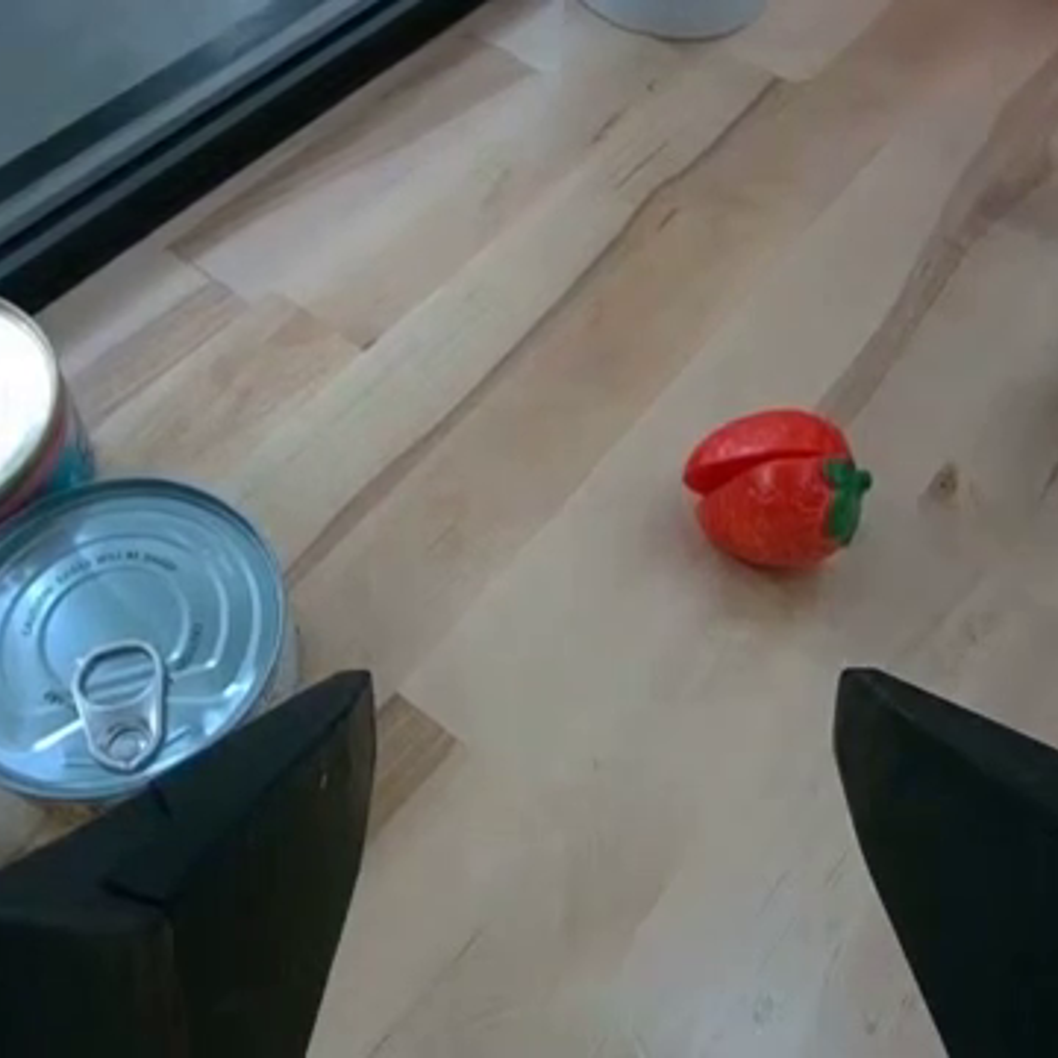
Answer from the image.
For someone standing in front of the camera and facing it, is the small red tomato at x=774, y=436 to their left or right?
Answer:
left
Does hugging the right side of the frame give more or less clearance from the small red tomato at x=774, y=436 than hugging the left side?
Answer:
less
